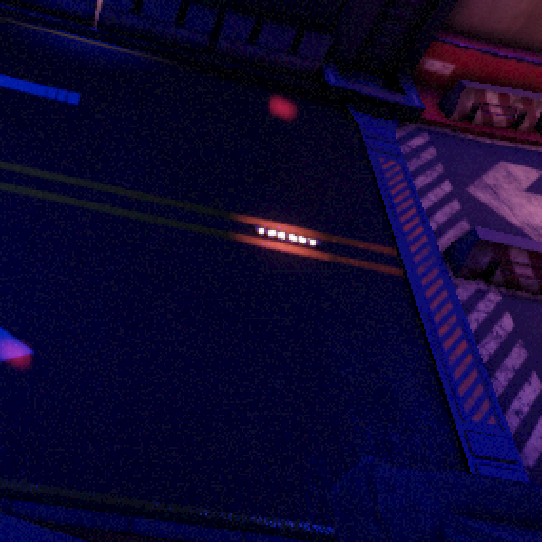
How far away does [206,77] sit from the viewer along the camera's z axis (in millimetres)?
13056

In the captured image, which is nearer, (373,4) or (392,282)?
(392,282)

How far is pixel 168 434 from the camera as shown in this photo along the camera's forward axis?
7463 millimetres

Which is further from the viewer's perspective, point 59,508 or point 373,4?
point 373,4

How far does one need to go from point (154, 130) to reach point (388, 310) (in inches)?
207

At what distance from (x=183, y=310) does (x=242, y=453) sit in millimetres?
2121

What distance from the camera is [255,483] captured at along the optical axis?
755 centimetres

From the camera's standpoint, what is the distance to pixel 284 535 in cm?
731

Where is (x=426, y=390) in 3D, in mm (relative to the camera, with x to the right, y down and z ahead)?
(2163, 1686, 9607)

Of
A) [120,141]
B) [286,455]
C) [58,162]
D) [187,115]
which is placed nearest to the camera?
[286,455]

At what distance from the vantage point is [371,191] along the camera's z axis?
12483 mm

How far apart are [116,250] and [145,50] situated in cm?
597

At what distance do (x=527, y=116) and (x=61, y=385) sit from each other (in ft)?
44.5

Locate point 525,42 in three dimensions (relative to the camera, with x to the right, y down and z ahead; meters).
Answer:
(6.45, -6.00, 16.64)

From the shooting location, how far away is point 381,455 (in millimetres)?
8550

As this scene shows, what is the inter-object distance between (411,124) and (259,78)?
386 cm

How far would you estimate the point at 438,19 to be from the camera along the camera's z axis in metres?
14.6

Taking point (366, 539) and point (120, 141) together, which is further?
point (120, 141)

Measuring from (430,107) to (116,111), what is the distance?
8.20 metres

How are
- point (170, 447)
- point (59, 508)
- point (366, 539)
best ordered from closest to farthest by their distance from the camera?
point (366, 539), point (59, 508), point (170, 447)

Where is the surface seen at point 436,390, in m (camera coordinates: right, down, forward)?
(2.31, 1.69, 9.68)

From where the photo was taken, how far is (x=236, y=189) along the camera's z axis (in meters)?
10.9

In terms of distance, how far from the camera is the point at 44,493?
6.44m
